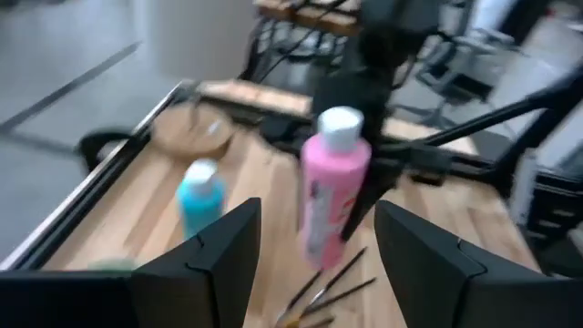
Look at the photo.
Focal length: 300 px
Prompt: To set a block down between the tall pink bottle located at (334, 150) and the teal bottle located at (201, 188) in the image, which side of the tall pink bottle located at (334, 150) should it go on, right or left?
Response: Left.

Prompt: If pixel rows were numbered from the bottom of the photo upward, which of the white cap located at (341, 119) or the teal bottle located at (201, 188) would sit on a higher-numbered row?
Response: The white cap.

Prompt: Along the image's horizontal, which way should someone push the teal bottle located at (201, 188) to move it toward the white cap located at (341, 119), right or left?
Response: Right.

